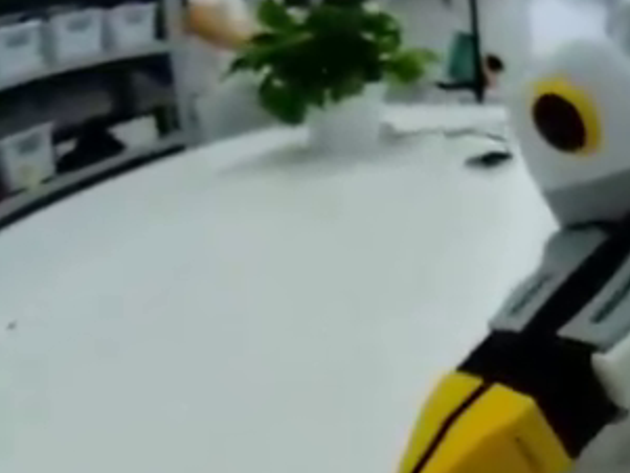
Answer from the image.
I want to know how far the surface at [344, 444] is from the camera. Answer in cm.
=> 17.0 centimetres
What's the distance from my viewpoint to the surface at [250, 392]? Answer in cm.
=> 21.1 centimetres
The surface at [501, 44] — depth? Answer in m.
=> 4.554 metres
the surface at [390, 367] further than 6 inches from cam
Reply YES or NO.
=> YES
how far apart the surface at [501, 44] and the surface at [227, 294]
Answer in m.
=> 5.300 metres
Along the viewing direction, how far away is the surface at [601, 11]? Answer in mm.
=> 3763 millimetres
